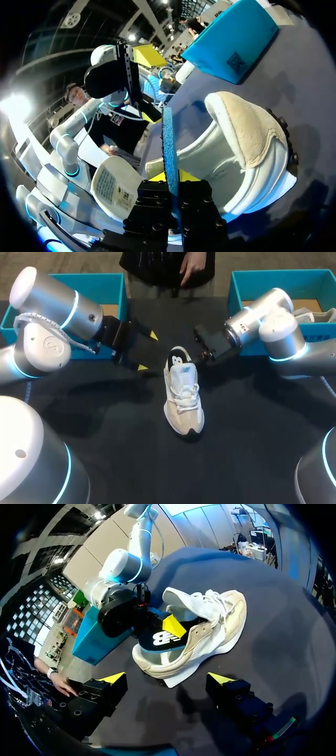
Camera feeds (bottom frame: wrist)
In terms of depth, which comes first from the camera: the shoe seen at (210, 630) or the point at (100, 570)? the shoe seen at (210, 630)
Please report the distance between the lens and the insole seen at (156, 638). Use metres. It's about 0.18 m away.
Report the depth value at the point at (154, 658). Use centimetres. Depth: 19 cm.
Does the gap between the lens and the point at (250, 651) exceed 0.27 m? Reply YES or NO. NO.
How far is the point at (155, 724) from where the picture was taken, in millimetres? Roughly 198 mm from the viewpoint.
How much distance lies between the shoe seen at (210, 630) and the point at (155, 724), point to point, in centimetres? 25 cm
